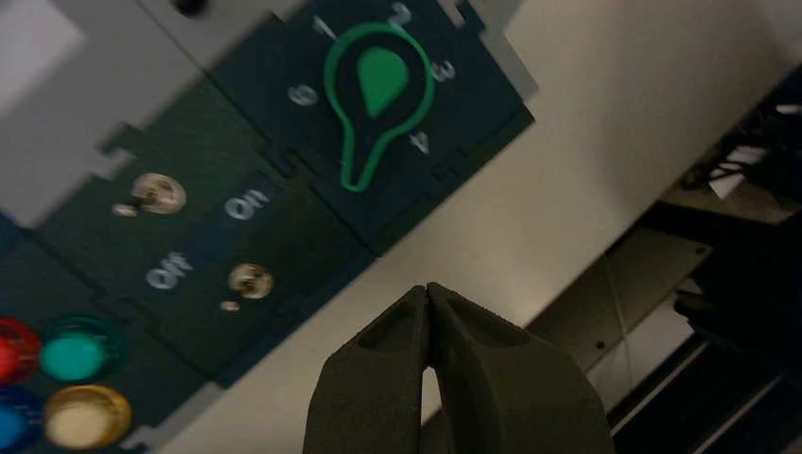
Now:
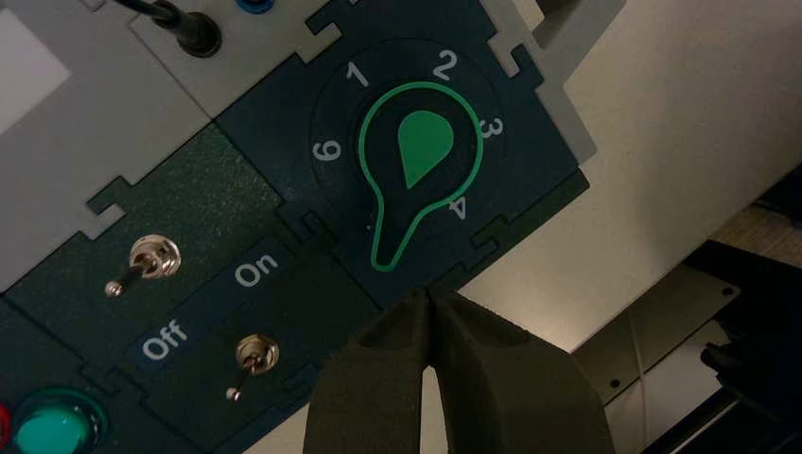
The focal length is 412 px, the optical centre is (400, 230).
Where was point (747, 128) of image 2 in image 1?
[692, 84]
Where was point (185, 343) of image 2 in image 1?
[186, 273]
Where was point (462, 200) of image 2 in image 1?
[423, 136]
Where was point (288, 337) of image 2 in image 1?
[278, 267]
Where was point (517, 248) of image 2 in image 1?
[489, 203]
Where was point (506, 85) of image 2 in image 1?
[453, 32]
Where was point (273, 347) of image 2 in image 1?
[265, 274]
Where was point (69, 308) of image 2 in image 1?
[84, 243]
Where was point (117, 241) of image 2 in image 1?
[123, 180]
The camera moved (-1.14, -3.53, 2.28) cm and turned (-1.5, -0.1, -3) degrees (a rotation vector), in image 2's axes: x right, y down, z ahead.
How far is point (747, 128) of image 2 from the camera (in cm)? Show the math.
Match in image 1: (692, 84)
Lens distortion: small
Without the rotation = (692, 84) rotated by (1.5, 0.1, 3) degrees = (703, 87)
Parallax in x = 703 - 747 = -44 px
Pixels from centre = 703 - 400 = 303 px
Depth = (focal length · move right - pixels from centre · move ahead) / parallax = (412 · (-1.14) - 303 · 2.28) / (-44) = (-469.68 - 690.84) / (-44) = -1160.52 / (-44) = 26.4 cm
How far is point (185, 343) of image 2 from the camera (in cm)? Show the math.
Match in image 1: (186, 273)
Lens distortion: small
Without the rotation = (186, 273) rotated by (1.5, 0.1, 3) degrees = (186, 251)
Parallax in y = 251 - 343 = -92 px
Pixels from centre = 251 - 230 = 21 px
Depth = (focal length · move down - pixels from centre · move ahead) / parallax = (412 · (-3.53) - 21 · 2.28) / (-92) = (-1454.36 - 47.88) / (-92) = -1502.24 / (-92) = 16.3 cm
